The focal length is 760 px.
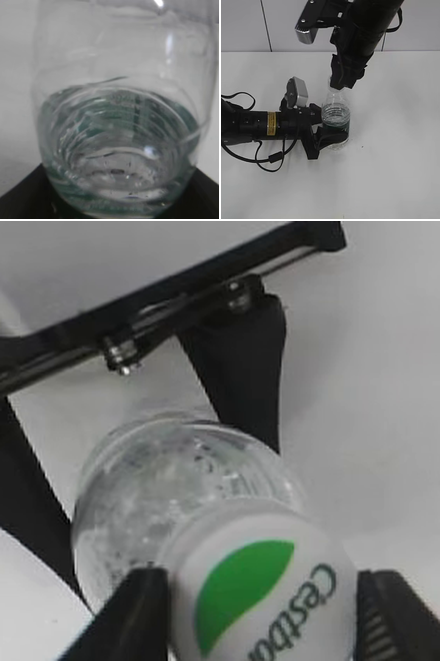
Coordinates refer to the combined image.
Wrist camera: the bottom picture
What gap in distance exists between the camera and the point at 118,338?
186 millimetres

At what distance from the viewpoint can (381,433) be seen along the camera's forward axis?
29.9 cm

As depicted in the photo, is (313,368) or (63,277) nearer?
(63,277)

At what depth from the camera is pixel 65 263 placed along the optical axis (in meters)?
0.12

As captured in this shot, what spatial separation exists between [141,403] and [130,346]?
96mm

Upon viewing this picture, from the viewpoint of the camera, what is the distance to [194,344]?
0.715 feet

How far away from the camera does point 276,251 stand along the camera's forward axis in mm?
213

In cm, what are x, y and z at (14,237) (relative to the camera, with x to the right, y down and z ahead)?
(-3.1, -3.1, 12.0)

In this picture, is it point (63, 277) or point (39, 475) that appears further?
point (39, 475)

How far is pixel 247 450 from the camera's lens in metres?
0.17

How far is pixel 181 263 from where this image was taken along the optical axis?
132 mm

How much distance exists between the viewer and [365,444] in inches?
11.75

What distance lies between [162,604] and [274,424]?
0.395 feet

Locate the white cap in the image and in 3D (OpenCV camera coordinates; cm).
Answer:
(261, 626), at (0.6, 2.6, 10.8)

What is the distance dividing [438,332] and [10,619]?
0.651 feet

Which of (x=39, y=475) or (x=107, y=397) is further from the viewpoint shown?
(x=107, y=397)

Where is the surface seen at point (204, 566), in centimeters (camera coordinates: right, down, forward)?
(-0.2, 1.8, 10.8)

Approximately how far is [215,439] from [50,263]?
6.3 cm
